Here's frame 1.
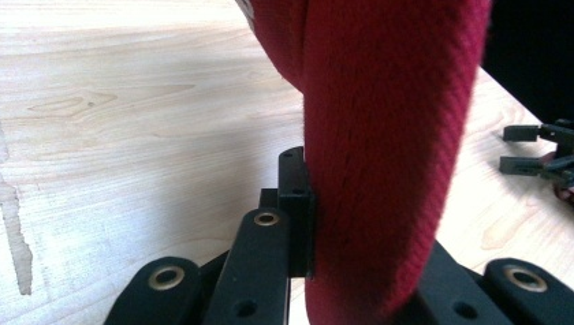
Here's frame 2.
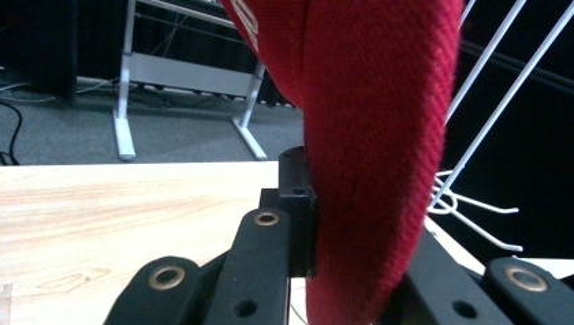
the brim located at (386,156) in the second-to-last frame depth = 5.6cm.
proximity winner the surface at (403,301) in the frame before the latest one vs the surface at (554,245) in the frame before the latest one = The surface at (403,301) in the frame before the latest one.
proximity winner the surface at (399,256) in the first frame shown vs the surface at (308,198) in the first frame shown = The surface at (399,256) in the first frame shown.
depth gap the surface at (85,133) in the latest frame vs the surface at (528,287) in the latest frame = 137.3cm.
